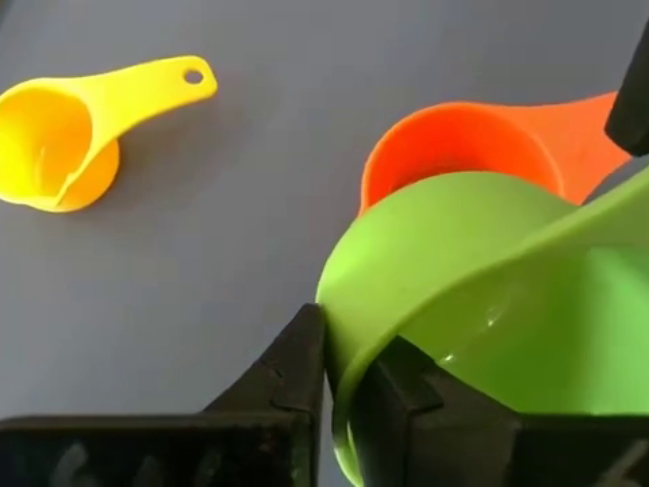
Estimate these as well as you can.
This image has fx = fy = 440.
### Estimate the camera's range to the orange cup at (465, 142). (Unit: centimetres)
20.6 cm

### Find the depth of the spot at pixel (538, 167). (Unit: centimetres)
19.4 cm

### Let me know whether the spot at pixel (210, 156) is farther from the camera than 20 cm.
Yep

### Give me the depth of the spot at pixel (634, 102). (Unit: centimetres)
8.8 cm

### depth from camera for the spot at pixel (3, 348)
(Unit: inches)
9.4 in

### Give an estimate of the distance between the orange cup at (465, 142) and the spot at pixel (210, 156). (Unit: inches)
5.6 in

